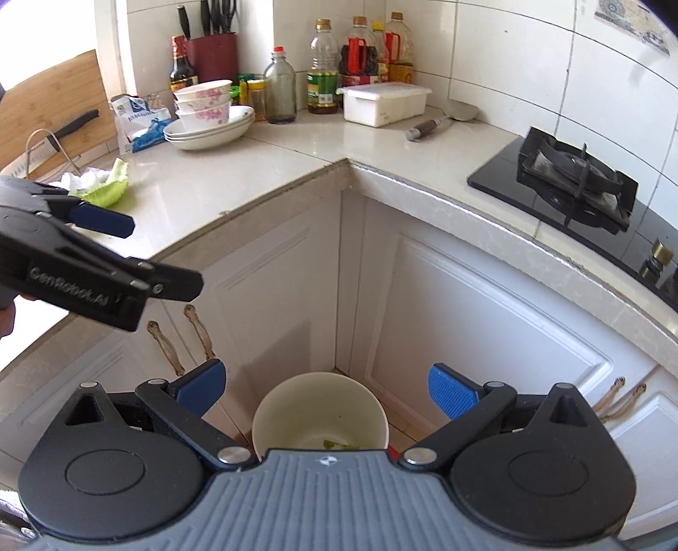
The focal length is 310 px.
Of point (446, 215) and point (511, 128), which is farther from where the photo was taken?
point (511, 128)

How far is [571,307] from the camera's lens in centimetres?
35.4

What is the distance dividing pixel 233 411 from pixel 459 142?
76.7 centimetres

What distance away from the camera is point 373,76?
63.9 centimetres

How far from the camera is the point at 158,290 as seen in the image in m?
0.142

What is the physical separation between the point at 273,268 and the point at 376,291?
0.242 metres

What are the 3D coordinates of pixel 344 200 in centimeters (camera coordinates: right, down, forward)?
(3.1, -17.3, 59.0)

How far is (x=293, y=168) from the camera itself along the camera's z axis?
430 millimetres

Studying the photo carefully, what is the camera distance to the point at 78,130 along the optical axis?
0.447 metres

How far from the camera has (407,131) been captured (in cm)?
57.6

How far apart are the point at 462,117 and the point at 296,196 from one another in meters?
0.568

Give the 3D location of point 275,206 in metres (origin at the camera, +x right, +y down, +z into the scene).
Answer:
(-0.069, -0.110, 0.398)

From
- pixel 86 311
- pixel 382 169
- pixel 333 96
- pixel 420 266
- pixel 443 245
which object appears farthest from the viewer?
pixel 333 96

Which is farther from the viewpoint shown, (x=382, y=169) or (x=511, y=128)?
(x=511, y=128)

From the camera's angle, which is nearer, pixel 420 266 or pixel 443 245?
pixel 443 245

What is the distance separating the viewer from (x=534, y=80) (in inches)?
21.34

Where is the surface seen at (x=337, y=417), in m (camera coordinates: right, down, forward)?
(0.022, 0.291, 0.687)

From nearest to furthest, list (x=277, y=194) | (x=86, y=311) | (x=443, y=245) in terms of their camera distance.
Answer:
(x=86, y=311), (x=277, y=194), (x=443, y=245)

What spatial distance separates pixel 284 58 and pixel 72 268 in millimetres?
633

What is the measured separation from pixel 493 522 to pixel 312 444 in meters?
0.747

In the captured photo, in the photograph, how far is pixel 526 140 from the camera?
49.5cm

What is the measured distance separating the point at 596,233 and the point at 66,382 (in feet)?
2.520

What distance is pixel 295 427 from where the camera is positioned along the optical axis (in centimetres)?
66.6
